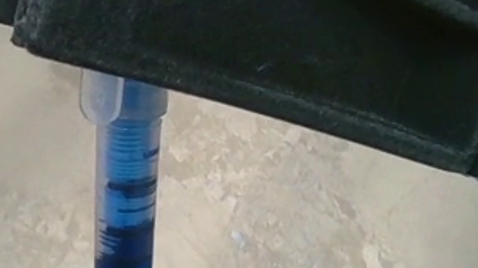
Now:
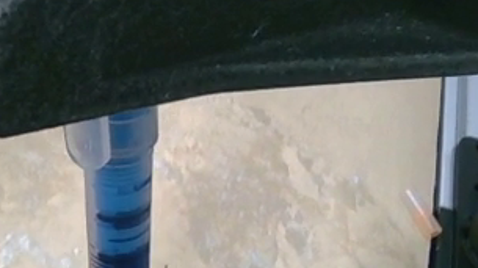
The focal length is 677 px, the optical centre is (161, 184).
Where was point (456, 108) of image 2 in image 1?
out of view
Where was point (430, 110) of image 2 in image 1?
out of view
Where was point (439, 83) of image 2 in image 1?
out of view
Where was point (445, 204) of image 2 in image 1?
out of view
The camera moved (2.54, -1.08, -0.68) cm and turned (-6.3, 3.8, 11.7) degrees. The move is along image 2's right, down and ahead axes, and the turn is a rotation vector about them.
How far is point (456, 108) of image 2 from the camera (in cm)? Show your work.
In image 1: out of view, so can't triangulate
Estimated depth ≈ 56.5 cm
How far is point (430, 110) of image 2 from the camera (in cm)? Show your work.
In image 1: out of view, so can't triangulate
Estimated depth ≈ 56.8 cm
